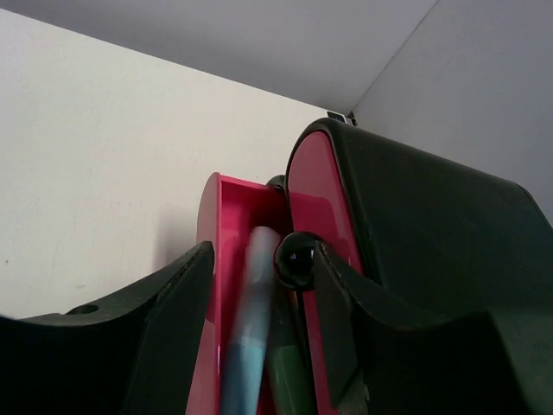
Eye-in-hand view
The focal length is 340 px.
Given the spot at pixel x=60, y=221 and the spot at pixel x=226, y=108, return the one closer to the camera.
spot at pixel x=60, y=221
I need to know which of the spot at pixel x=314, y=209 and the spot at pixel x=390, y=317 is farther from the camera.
spot at pixel x=314, y=209
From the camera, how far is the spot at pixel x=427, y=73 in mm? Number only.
491
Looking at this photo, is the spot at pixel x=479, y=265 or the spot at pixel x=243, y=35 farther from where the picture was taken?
spot at pixel x=243, y=35
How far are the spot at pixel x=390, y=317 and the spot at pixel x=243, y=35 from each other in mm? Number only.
518
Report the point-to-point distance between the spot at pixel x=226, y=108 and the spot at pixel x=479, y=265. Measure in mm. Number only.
372
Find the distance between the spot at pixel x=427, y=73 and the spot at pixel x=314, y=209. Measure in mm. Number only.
406
